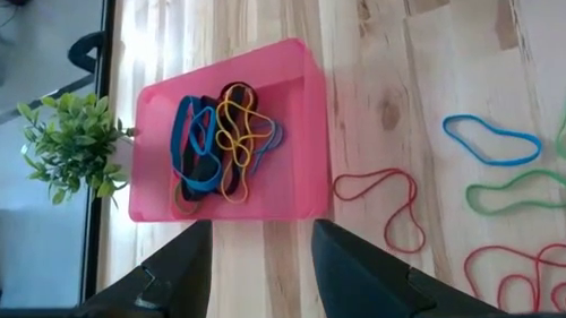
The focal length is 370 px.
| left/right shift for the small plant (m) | left 0.220 |
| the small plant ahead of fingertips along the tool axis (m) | 0.358 |
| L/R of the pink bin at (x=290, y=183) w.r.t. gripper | right |
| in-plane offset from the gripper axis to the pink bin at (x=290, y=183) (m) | right 0.051, down 0.097 |
